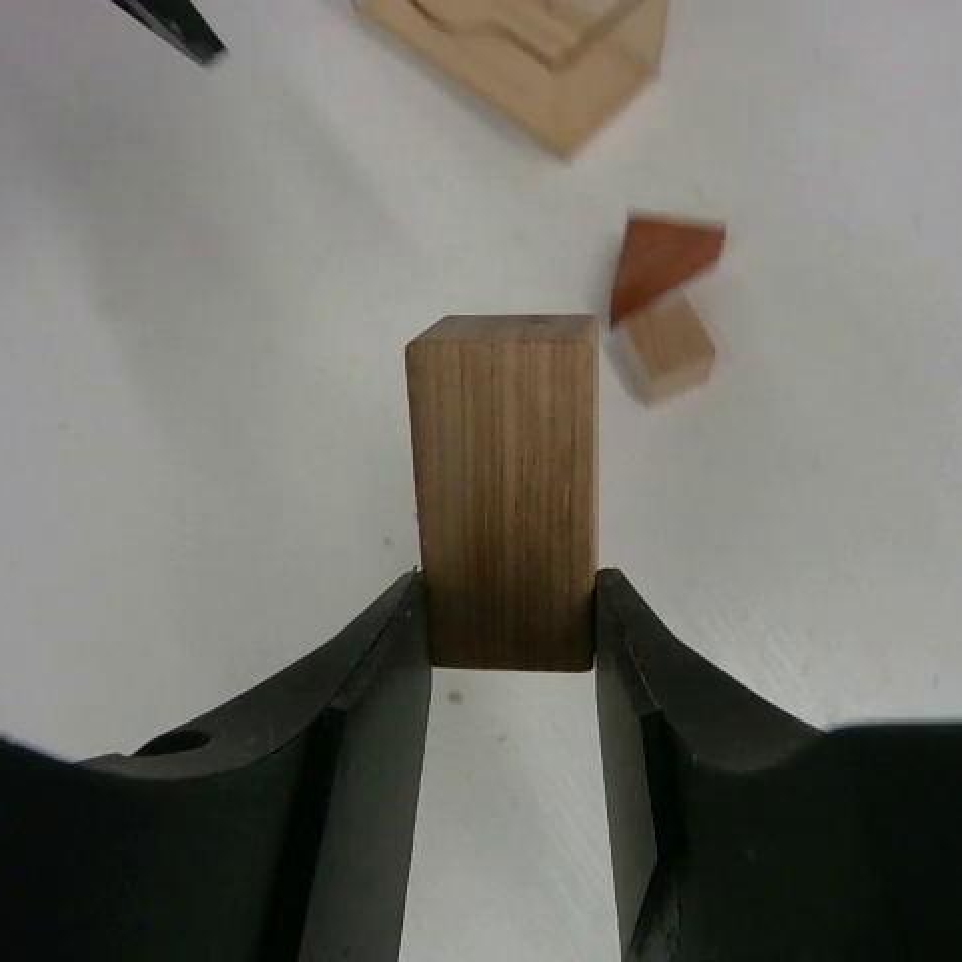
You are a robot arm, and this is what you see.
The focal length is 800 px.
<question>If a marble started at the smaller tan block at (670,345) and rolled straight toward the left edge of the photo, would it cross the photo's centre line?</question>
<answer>Yes.</answer>
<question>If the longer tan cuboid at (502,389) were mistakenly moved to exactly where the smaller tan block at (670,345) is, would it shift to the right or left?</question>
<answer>Right.</answer>
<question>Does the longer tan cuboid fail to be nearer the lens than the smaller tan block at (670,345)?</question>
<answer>No.</answer>
